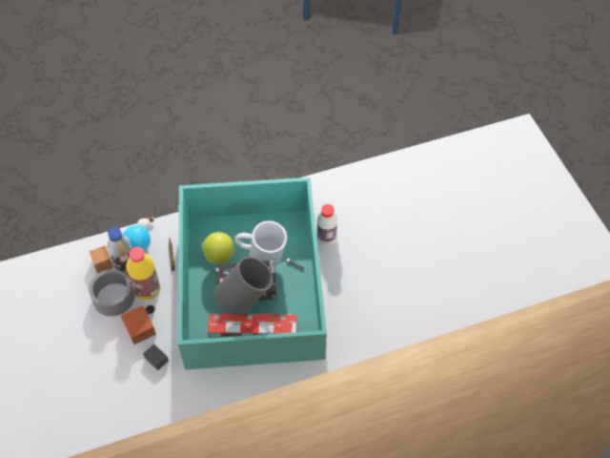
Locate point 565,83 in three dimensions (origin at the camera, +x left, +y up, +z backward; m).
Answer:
(-1.034, 0.577, -3.308)

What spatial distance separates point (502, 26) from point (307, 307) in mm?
2102

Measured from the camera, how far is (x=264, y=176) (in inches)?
119.91

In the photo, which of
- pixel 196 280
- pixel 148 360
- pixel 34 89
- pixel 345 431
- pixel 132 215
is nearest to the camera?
pixel 345 431

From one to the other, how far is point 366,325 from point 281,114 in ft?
5.080

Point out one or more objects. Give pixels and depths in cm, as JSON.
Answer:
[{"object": "box", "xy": [250, 324], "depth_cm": 178.6}]

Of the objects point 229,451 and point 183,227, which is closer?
point 229,451

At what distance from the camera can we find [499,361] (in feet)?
4.772

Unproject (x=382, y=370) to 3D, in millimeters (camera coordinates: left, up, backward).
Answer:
(-122, -222, -1305)

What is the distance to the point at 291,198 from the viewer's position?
1.957 m

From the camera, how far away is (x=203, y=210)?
6.455 feet

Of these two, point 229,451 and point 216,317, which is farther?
point 216,317

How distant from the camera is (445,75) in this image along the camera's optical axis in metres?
3.332

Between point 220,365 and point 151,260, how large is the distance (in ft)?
0.892

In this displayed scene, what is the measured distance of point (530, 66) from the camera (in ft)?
11.028

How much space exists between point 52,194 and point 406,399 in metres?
1.942

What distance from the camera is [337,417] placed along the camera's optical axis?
1.403 metres

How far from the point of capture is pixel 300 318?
6.026ft
